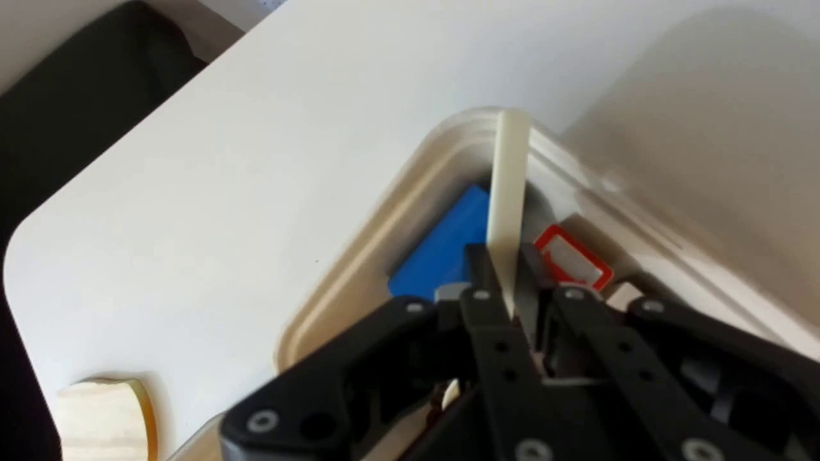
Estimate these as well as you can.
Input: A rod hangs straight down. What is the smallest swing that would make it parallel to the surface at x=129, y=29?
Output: 53 deg.
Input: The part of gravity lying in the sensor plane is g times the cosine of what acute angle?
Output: 73 deg.
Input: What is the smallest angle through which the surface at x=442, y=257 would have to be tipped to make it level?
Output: 9 deg.
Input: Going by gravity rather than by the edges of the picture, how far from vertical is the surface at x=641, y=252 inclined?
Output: 33 deg.
